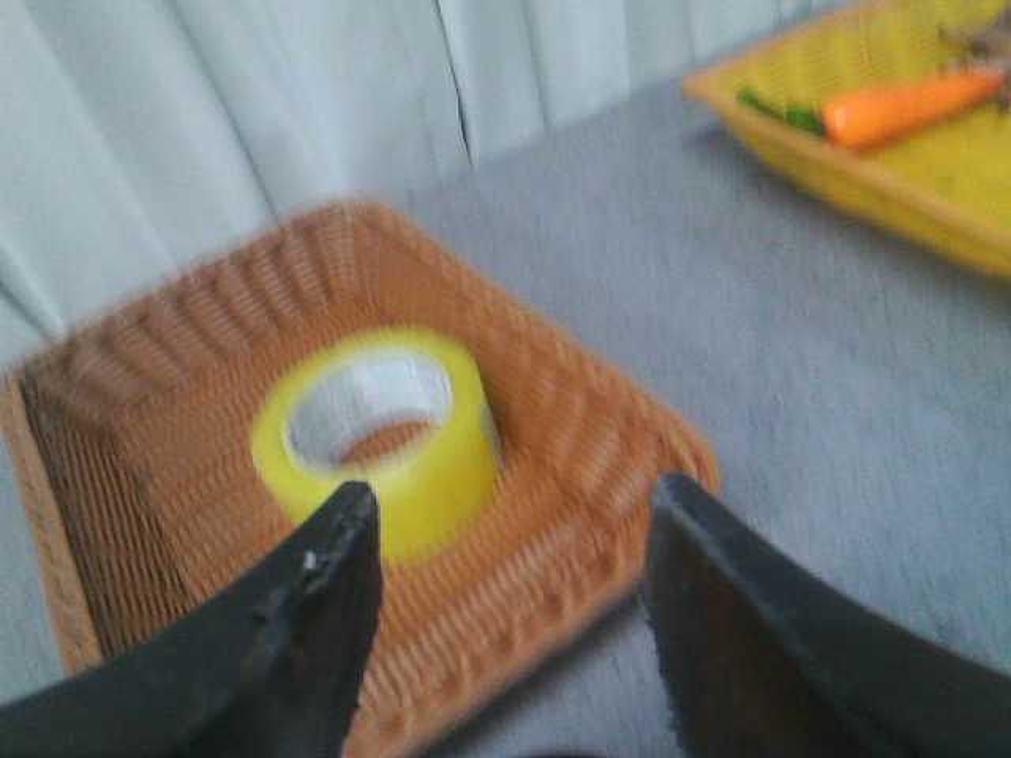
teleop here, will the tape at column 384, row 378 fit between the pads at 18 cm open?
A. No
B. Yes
B

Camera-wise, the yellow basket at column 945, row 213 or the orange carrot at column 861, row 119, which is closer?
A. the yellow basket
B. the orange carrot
A

